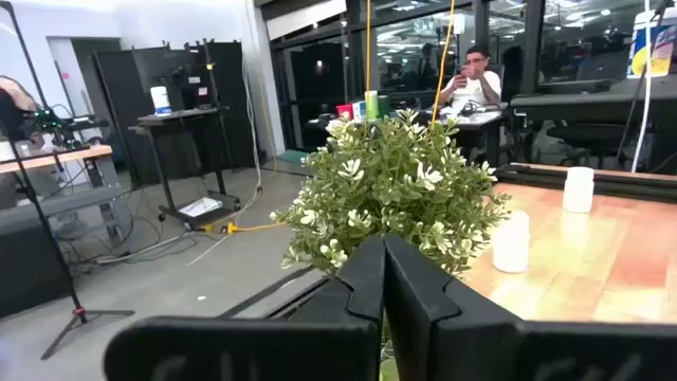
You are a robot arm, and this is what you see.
Q: I wonder if the surface at (409, 80) is further away from the camera than the surface at (87, 28).
(A) No
(B) Yes
A: A
Q: Give me the range from the camera to the surface at (401, 151).
(A) 0.52m
(B) 0.28m
(C) 0.15m
(D) 0.96m
A: B
Q: I want to know how far the surface at (487, 173) is from the camera.
(A) 0.07m
(B) 0.27m
(C) 0.13m
A: B
Q: Work out how far the surface at (250, 139) is from the camera's viewpoint.
(A) 8.27m
(B) 4.62m
A: B
Q: Nearer to camera: the surface at (84, 77), or the surface at (536, 50)?
(A) the surface at (536, 50)
(B) the surface at (84, 77)
A: A
Q: Between the surface at (536, 50) and the surface at (250, 139), what's the distance?
(A) 4.05m
(B) 2.39m
A: A
